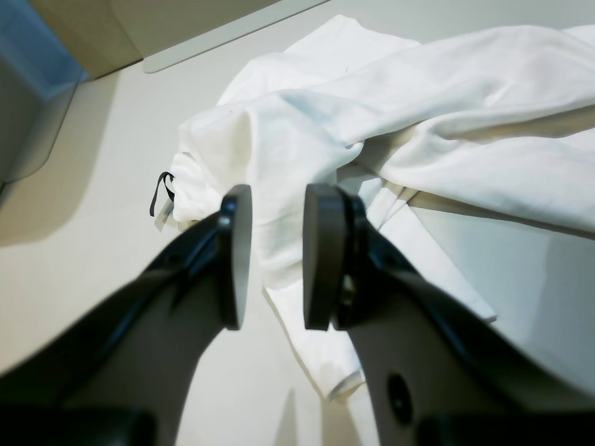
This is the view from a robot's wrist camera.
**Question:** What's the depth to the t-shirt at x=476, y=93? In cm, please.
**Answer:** 27.2 cm

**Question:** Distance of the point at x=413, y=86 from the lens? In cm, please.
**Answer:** 29.1 cm

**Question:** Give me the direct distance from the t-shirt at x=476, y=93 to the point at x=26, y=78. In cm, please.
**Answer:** 68.8 cm

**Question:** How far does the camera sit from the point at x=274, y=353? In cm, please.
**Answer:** 23.8 cm

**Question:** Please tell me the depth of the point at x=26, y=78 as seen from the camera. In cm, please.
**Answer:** 56.3 cm

